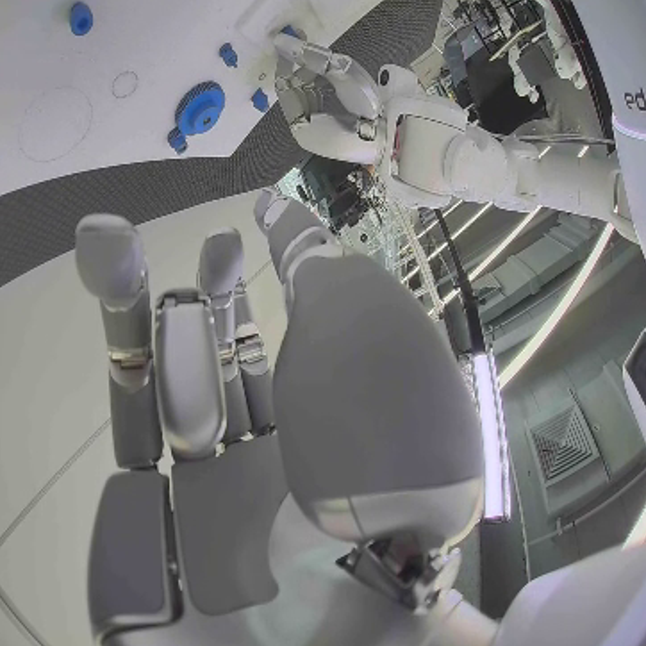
Q: Say whether pixel (x=216, y=65) is located less than 30 centimeters from the camera that shot this. Return a boolean.
A: true
Q: how much further back is pixel (x=375, y=33) compared to pixel (x=95, y=161)
Answer in cm. Just the number.
A: 13.8
Q: Guess how far pixel (x=495, y=448) is from the lens. Answer in cm. Just the number.
A: 51.5
